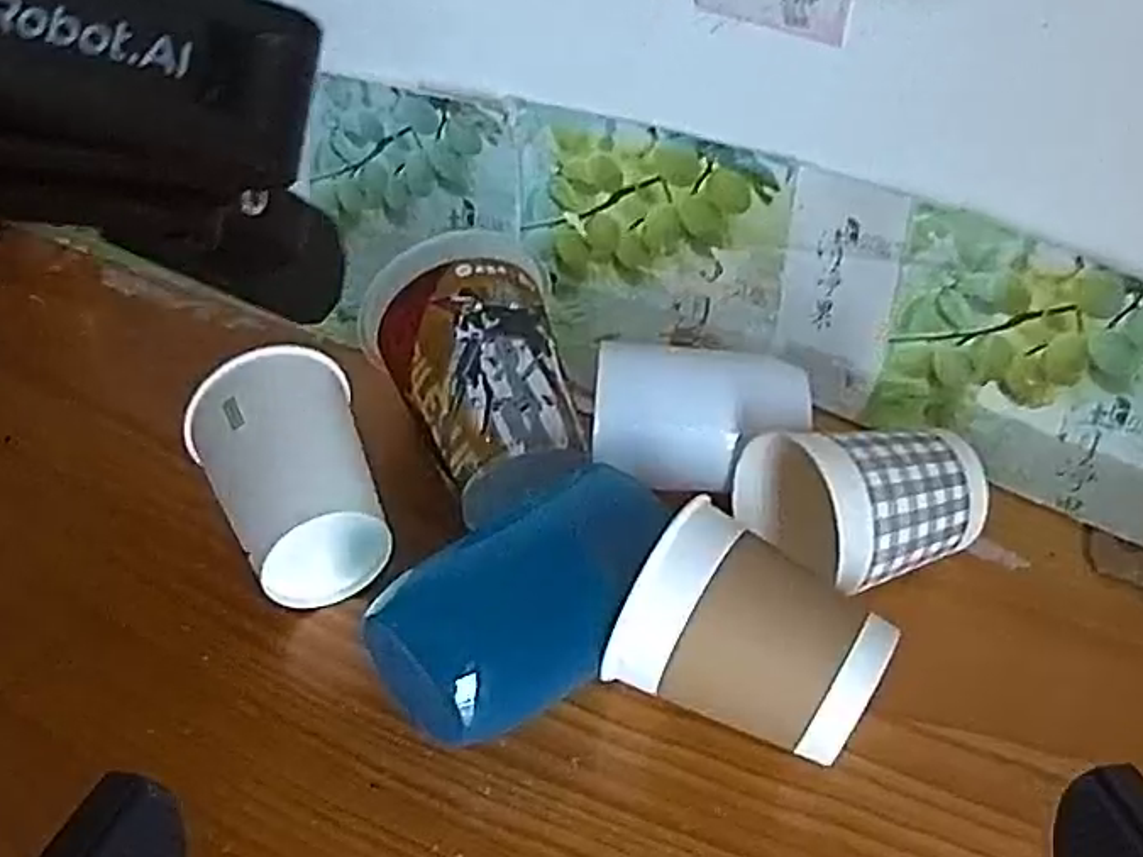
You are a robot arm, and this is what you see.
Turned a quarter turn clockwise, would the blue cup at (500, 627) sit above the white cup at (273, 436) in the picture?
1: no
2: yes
1
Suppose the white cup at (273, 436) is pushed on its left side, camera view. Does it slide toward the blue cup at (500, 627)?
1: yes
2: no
1
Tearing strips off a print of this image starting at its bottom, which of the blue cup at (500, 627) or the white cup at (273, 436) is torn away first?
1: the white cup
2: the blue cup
2
